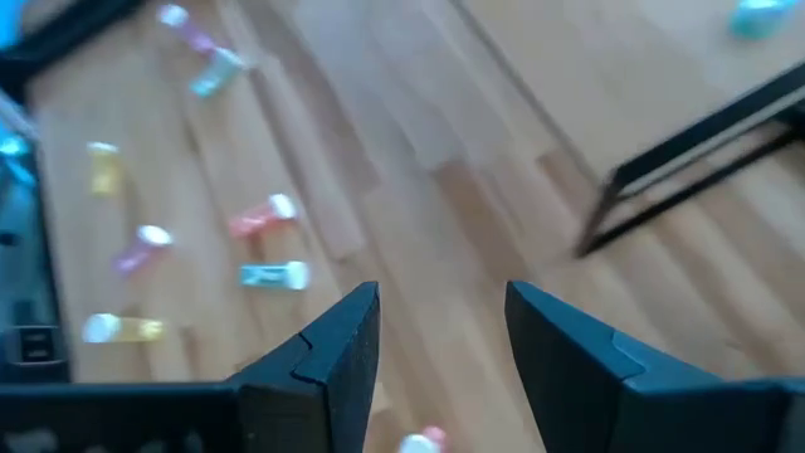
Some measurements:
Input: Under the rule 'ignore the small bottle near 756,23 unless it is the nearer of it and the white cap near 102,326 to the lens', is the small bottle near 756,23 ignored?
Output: no
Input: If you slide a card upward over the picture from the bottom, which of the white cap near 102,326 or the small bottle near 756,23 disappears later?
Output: the small bottle
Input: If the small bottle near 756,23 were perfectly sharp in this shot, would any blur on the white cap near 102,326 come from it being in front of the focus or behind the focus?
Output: behind the focus
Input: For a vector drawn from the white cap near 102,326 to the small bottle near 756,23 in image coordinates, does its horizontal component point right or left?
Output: right
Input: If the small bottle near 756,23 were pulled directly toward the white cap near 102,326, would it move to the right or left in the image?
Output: left
